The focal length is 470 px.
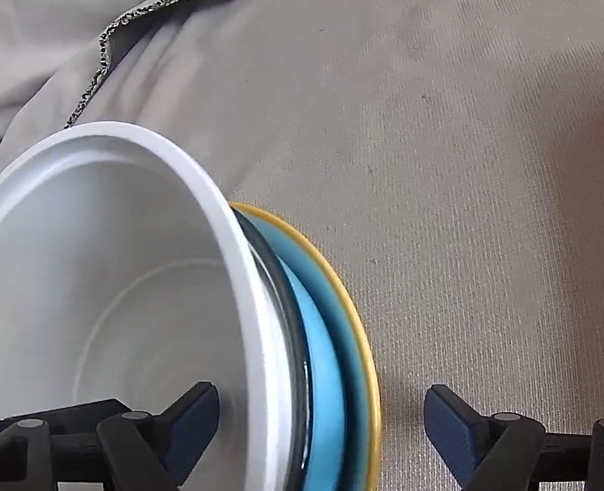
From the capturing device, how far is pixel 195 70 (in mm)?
358

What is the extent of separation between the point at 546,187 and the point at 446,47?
0.336 feet

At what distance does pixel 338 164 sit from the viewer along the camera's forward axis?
0.759ft

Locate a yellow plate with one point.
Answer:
(353, 358)

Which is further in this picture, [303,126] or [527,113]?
[303,126]

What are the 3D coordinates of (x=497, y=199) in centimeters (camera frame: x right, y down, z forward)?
(7.8, -1.9, 18.0)

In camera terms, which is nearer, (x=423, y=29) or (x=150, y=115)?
(x=423, y=29)

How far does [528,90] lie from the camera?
0.193 meters

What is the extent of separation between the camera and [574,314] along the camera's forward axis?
5.77 inches

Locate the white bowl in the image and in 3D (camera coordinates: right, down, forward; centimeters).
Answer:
(90, 309), at (-6.9, 2.0, 14.4)

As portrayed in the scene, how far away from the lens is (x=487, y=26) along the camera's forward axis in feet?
0.725

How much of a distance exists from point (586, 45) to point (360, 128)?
12.3 cm

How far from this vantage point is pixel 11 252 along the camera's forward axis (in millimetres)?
126

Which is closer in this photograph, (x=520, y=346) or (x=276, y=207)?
(x=520, y=346)

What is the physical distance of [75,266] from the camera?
13.6cm

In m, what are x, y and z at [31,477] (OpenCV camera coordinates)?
(-0.044, 0.036, 0.061)

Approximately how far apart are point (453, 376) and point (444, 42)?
0.171 m

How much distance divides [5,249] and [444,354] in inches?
6.02

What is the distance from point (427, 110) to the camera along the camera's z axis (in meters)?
0.217
